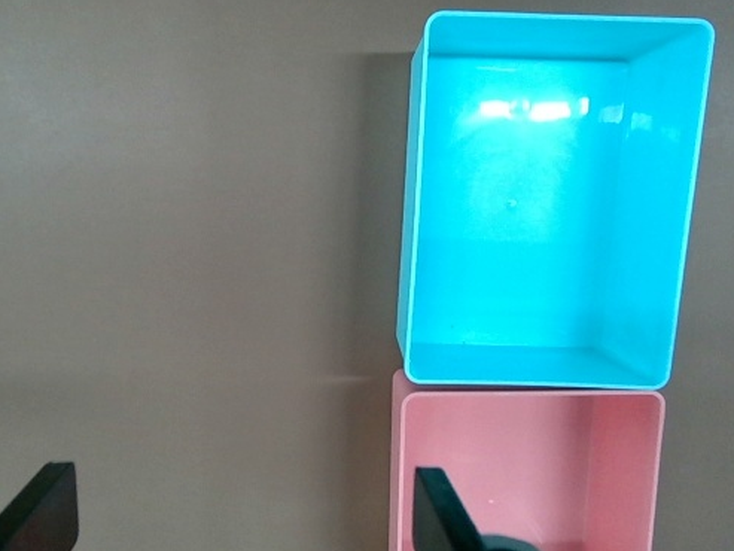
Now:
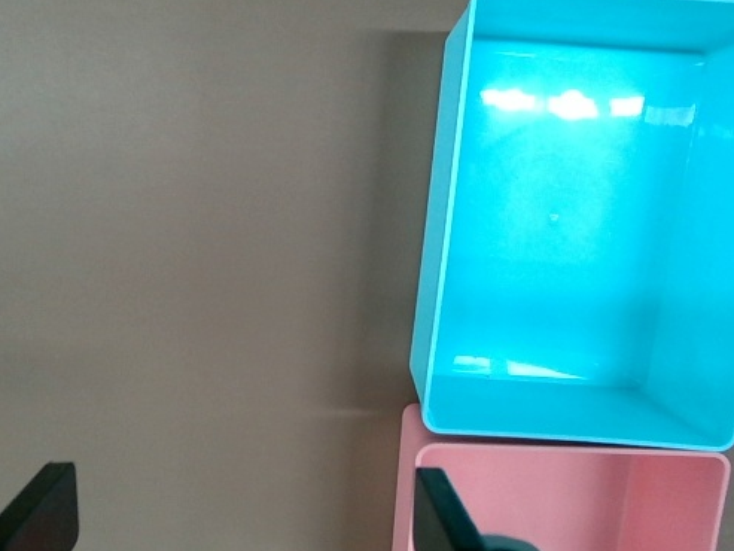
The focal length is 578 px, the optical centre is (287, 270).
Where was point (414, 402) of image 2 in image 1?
[401, 366]
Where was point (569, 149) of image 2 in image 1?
[520, 145]
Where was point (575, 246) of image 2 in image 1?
[531, 226]
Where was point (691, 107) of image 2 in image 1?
[620, 106]
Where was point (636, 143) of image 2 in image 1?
[577, 138]
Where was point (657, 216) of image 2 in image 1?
[598, 198]
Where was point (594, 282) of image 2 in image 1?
[549, 256]
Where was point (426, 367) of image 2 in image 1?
[406, 329]
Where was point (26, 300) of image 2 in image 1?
[68, 292]
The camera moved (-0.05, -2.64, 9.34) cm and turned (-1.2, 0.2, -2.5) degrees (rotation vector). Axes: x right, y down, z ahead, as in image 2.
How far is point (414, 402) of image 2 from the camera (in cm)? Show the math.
Match in image 1: (401, 366)
Lens distortion: small
With the camera's turn undone = (401, 366) rotated by (1.2, -0.2, 2.5) degrees = (395, 358)
Disparity in y = 358 − 402 = -44 px
Pixels from centre = 358 − 270 = 88 px
Depth = (focal length × move down − pixels from centre × move ahead) / disparity = (578 × (-2.64) − 88 × 9.34) / (-44) = (-1525.92 − 821.92) / (-44) = -2347.84 / (-44) = 53.4 cm
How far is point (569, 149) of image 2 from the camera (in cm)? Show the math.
Match in image 1: (520, 145)
Lens distortion: small
With the camera's turn undone = (520, 145) rotated by (1.2, -0.2, 2.5) degrees = (524, 143)
Disparity in x = 524 − 569 = -45 px
Pixels from centre = 524 − 287 = 237 px
Depth = (focal length × move right − pixels from centre × move ahead) / disparity = (578 × (-0.05) − 237 × 9.34) / (-45) = (-28.9 − 2213.58) / (-45) = -2242.48 / (-45) = 49.8 cm
